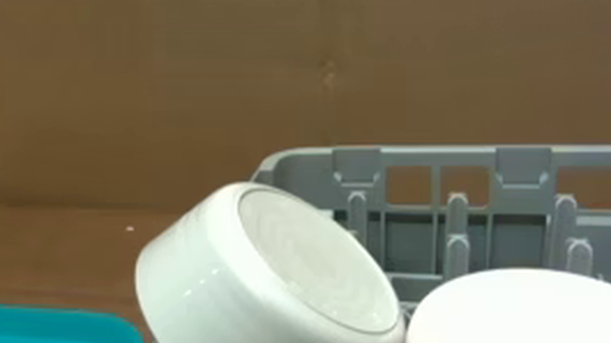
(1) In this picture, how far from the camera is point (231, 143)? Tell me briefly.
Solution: 63.8 cm, roughly.
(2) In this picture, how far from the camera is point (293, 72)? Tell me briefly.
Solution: 60.7 cm, roughly.
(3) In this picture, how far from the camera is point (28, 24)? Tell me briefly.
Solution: 64.0 cm, roughly.
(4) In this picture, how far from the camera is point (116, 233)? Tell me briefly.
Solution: 63.1 cm, roughly.
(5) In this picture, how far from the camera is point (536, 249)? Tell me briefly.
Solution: 47.9 cm, roughly.
